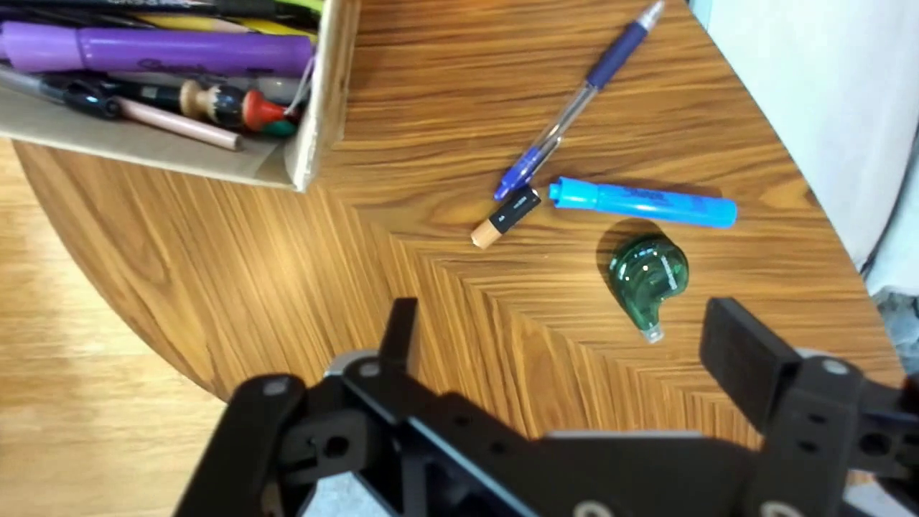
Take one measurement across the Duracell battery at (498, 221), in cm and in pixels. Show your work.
Real size ≈ 5.2 cm
Edge pixels: (473, 243), (535, 190)
Apparent size = √((535 − 473)² + (243 − 190)²) = 82 px
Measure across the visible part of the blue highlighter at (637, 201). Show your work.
Real size ≈ 12.4 cm
Edge pixels: (549, 191), (737, 214)
Apparent size = √((737 − 549)² + (214 − 191)²) = 189 px
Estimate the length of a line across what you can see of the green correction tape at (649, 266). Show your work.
Real size ≈ 5.2 cm
Edge pixels: (621, 307), (686, 259)
Apparent size = √((686 − 621)² + (307 − 259)²) = 81 px
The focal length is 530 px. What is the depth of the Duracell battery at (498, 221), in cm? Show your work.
Distance from the camera = focal length × real size ÷ apparent size = 530 × 5.2 ÷ 82 = 33.6 cm
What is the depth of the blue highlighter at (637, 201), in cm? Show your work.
Distance from the camera = focal length × real size ÷ apparent size = 530 × 12.4 ÷ 189 = 34.8 cm
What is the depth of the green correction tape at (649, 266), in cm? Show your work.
Distance from the camera = focal length × real size ÷ apparent size = 530 × 5.2 ÷ 81 = 34.0 cm
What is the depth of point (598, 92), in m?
0.316
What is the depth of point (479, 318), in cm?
37.4
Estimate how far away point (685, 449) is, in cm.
9.3
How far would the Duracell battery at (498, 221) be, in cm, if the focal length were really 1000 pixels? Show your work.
Distance from the camera = focal length × real size ÷ apparent size = 1000 × 5.2 ÷ 82 = 63.4 cm
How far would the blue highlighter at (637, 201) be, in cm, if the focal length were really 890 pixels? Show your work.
Distance from the camera = focal length × real size ÷ apparent size = 890 × 12.4 ÷ 189 = 58.4 cm
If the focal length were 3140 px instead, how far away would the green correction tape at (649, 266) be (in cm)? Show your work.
Distance from the camera = focal length × real size ÷ apparent size = 3140 × 5.2 ÷ 81 = 201.6 cm
